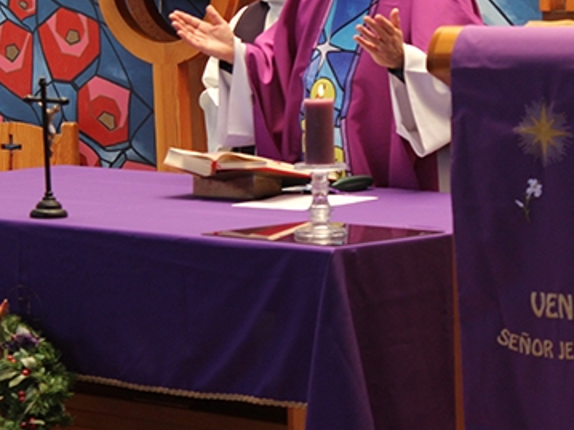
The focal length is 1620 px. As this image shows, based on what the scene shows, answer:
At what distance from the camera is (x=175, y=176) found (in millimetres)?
4875

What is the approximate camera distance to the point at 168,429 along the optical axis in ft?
13.6

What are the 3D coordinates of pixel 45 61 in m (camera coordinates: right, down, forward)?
(-1.20, -0.76, 8.00)

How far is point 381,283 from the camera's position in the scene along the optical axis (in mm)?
3422

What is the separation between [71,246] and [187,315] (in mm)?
392

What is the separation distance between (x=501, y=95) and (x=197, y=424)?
1639 millimetres

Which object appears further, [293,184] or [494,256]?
[293,184]

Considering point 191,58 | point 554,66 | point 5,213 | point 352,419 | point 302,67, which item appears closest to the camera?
point 554,66

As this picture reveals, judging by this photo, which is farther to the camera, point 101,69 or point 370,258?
point 101,69

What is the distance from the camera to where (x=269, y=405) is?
3.84 metres

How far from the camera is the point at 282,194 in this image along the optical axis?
436cm

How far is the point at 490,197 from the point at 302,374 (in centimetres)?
87

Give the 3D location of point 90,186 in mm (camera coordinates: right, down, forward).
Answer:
(-569, -84, 4684)

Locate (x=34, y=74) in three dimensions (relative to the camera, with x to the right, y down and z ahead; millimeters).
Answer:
(-1260, -702, 8047)

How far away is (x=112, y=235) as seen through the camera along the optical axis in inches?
150

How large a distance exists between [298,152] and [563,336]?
2.41 m

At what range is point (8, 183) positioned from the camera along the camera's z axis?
484 centimetres

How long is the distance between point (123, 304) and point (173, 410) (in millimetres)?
441

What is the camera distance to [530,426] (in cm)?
273

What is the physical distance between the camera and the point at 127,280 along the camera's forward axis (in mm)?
3793

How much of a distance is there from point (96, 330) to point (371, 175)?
118 centimetres

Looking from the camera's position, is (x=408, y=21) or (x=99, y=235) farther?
(x=408, y=21)

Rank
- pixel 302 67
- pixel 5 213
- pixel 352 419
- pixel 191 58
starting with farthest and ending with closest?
pixel 191 58 > pixel 302 67 > pixel 5 213 > pixel 352 419
